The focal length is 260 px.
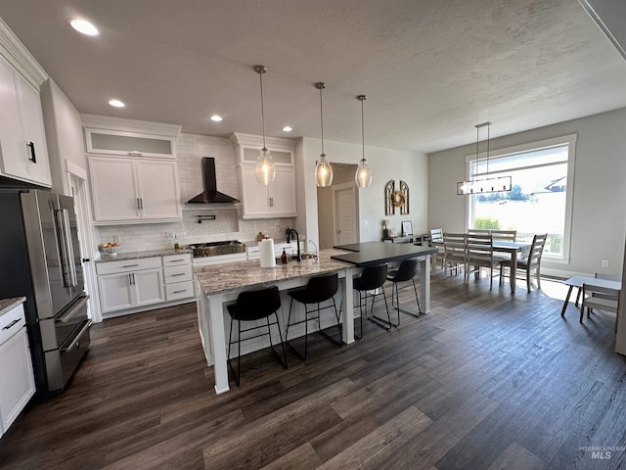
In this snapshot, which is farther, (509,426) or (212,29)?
(212,29)

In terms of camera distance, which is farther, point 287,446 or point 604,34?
point 604,34

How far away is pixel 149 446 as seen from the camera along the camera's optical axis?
165 cm

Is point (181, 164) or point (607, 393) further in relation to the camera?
point (181, 164)

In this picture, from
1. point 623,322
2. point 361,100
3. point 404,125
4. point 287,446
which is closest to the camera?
point 287,446

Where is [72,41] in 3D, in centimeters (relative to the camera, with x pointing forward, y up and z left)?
(210, 157, 195)

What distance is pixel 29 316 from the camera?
2.02 m

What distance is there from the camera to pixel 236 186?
500cm

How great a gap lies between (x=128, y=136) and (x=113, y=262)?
1.88 m

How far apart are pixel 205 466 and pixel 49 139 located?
11.1ft

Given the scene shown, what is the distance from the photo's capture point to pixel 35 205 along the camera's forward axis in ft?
6.61

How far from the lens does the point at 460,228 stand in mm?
6402

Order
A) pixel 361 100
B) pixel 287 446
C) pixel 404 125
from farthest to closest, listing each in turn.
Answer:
pixel 404 125 → pixel 361 100 → pixel 287 446

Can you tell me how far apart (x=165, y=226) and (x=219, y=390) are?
10.6 ft

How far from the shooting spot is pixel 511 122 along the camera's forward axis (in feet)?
15.0

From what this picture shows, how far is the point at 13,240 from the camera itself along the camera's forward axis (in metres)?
1.93

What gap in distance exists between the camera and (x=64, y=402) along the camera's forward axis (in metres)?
2.05

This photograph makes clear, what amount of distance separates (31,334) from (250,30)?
9.65ft

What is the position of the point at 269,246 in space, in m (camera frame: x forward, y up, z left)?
(2.59, -0.11, 0.44)

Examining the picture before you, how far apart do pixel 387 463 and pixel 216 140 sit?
5.01 meters

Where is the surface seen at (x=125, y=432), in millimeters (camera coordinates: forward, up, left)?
(1764, -1344, 1277)

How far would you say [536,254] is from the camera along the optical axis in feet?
14.0

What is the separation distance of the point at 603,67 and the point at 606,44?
23.3 inches
